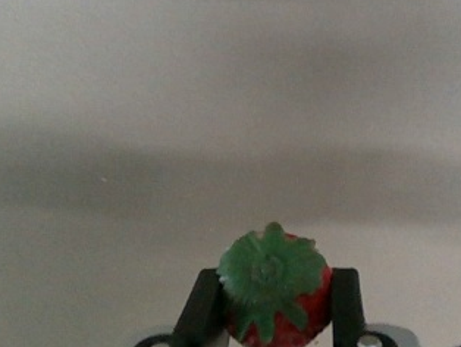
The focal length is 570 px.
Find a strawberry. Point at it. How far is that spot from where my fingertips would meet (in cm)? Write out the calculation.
Where the fingertips would meet: at (279, 299), depth ≈ 16.4 cm
Strawberry: at (275, 277), depth ≈ 14.0 cm
Ahead = object depth - fingertip depth = 14.0 - 16.4 = -2.4 cm
Right of the fingertips ≈ 0.1 cm
Down from the fingertips ≈ -1.4 cm
Total distance = √(ahead² + right² + down²) = √((-2.4)² + 0.1² + (-1.4)²) = 2.8 cm
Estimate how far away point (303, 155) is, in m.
0.211
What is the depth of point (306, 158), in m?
0.212
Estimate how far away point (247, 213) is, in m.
0.224
